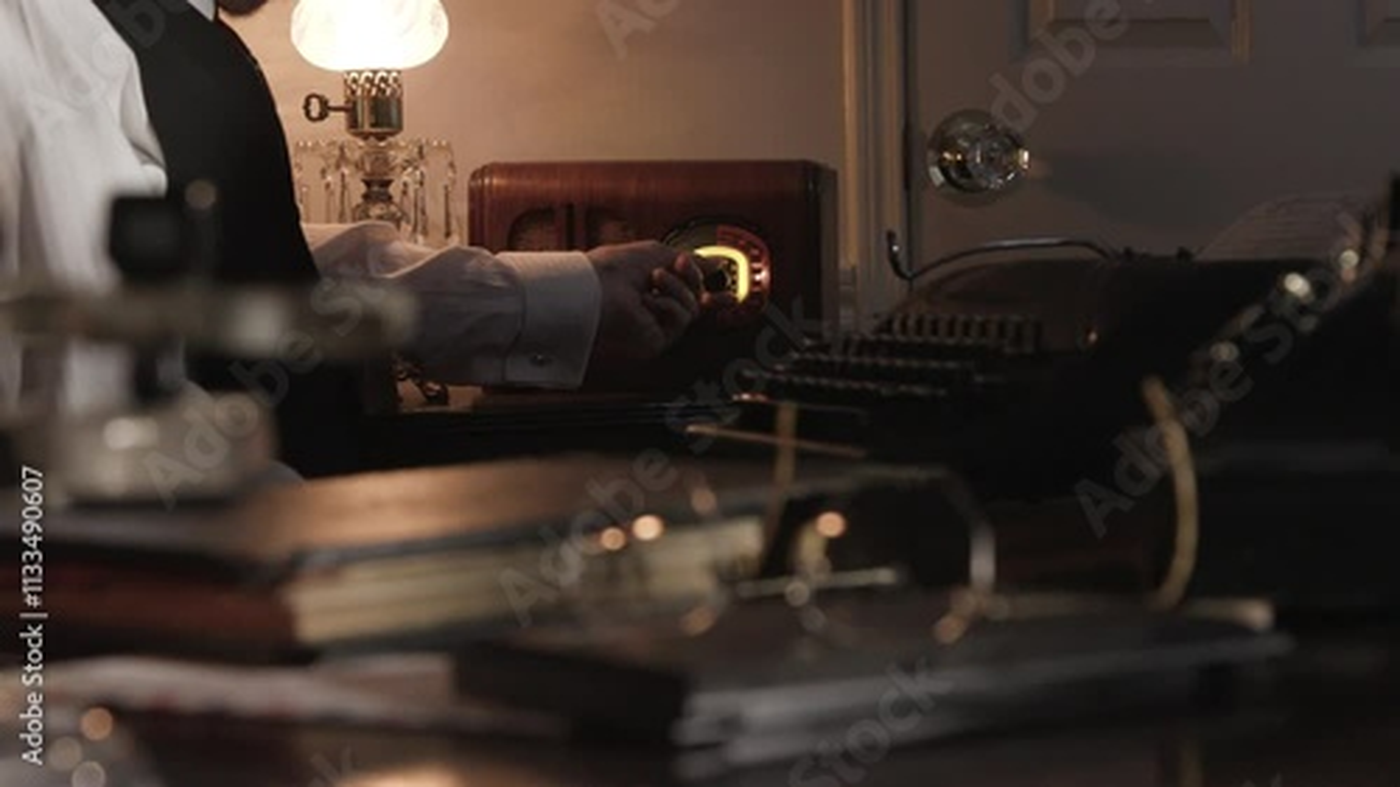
Prompt: Give me a length estimate for the vintage wooden radio located at (x=695, y=219).
Response: 0.35 m

Prompt: Tell me the width of the shirt cuff located at (x=553, y=317) in the real world.
Response: 0.07 m

Prompt: Work out how long the radio tuning dial located at (x=732, y=264) is.
Response: 0.10 m

